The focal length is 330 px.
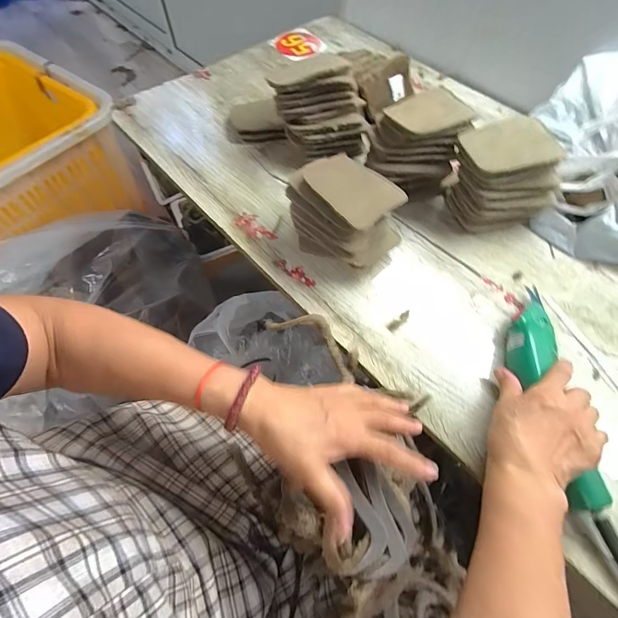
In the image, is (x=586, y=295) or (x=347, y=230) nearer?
(x=347, y=230)

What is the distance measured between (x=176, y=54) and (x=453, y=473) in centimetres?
239.7

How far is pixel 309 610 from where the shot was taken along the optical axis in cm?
34.2

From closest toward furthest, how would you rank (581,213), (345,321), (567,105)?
(345,321) → (581,213) → (567,105)

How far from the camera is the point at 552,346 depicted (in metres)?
0.378

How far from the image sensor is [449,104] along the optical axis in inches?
17.17

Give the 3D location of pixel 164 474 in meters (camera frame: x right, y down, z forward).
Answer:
(-0.146, 0.167, 0.334)

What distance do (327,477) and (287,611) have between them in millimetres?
197

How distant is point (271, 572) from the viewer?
34.1cm

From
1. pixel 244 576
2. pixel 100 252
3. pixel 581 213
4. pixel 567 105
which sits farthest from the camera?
pixel 100 252

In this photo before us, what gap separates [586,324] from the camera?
433mm

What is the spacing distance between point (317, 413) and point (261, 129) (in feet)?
1.711

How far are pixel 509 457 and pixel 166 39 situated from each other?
2833mm

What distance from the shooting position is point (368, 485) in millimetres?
290

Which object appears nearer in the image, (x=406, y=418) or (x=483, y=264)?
(x=406, y=418)

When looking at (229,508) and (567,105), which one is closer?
(229,508)

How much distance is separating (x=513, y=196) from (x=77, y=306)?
20.40 inches

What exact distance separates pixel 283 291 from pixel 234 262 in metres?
0.544

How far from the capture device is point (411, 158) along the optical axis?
0.472 meters

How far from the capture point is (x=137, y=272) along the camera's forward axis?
0.790m

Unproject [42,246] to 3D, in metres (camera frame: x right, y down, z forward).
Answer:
(-0.614, -0.144, 0.763)

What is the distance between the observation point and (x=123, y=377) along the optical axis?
280mm

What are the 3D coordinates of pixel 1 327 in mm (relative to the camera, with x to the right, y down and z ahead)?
(-214, 13, 230)
